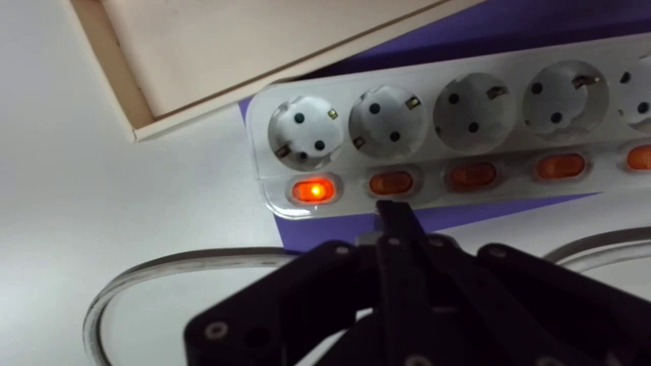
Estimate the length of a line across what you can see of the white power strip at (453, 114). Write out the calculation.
Actual span: about 7.2 cm
Edge pixels: (446, 61), (465, 203)
Apparent span = sqrt((465 - 446)^2 + (203 - 61)^2) = 143 px
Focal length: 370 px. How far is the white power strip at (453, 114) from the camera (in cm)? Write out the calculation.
Distance = focal length * actual span / apparent span = 370 * 7.2 / 143 = 18.6 cm
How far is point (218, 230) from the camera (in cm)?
25.1
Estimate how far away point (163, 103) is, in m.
0.23
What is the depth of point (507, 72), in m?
0.18
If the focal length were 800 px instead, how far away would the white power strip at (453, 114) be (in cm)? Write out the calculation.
Distance = focal length * actual span / apparent span = 800 * 7.2 / 143 = 40.3 cm
